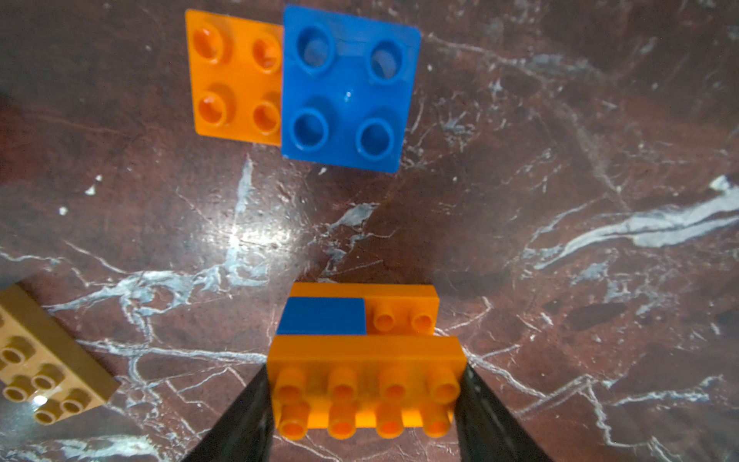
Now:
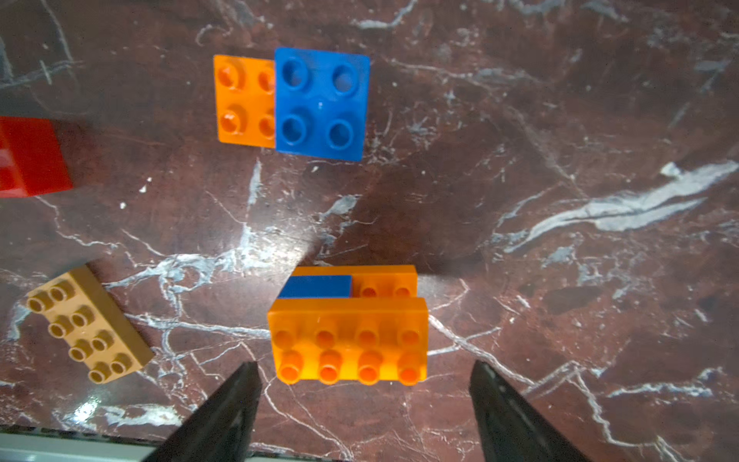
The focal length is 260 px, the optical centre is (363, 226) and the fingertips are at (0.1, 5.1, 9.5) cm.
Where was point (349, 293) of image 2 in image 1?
[365, 326]
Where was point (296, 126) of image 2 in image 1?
[314, 124]
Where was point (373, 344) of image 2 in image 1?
[401, 398]
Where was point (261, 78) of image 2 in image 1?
[256, 49]
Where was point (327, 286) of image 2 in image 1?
[337, 316]
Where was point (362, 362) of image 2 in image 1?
[382, 410]
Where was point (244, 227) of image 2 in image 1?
[231, 240]
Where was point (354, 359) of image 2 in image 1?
[372, 406]
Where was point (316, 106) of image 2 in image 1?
[342, 97]
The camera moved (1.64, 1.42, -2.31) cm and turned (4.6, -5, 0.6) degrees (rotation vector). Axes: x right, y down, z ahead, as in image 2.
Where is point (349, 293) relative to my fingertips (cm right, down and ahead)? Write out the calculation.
Match in image 1: (365, 326)
Lens distortion: small
With the camera's turn undone = (365, 326) rotated by (-4.6, 5, -0.6) degrees = (389, 351)
Disparity in y = 351 - 293 = 58 px
Pixels from centre = 351 - 226 = 125 px
Depth = (focal length * move down - pixels from centre * move ahead) / disparity = (260 * 1.42 - 125 * (-2.31)) / 58 = (369.2 - (-288.75)) / 58 = 657.95 / 58 = 11.3 cm
Right of the camera ~ -0.6 cm
Down from the camera ~ 2.7 cm
From the fingertips = (right, down, depth) - fingertips = (-0.6, 2.7, 11.3) - (0.1, 5.1, 9.5) = (-0.7, -2.4, 1.8) cm
Between the fingers? no
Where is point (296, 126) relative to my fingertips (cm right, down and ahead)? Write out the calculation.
Match in image 1: (314, 124)
Lens distortion: small
With the camera's turn undone = (314, 124) rotated by (-4.6, 5, -0.6) degrees = (337, 149)
Disparity in x = 337 - 296 = 41 px
Pixels from centre = 337 - 363 = -26 px
Depth = (focal length * move right - pixels from centre * move ahead) / disparity = (260 * 1.64 - (-26) * (-2.31)) / 41 = (426.4 - 60.06) / 41 = 366.34 / 41 = 8.9 cm
Right of the camera ~ -2.3 cm
Down from the camera ~ -3.2 cm
From the fingertips = (right, down, depth) - fingertips = (-2.3, -3.2, 8.9) - (0.1, 5.1, 9.5) = (-2.4, -8.3, -0.6) cm
Between the fingers? no
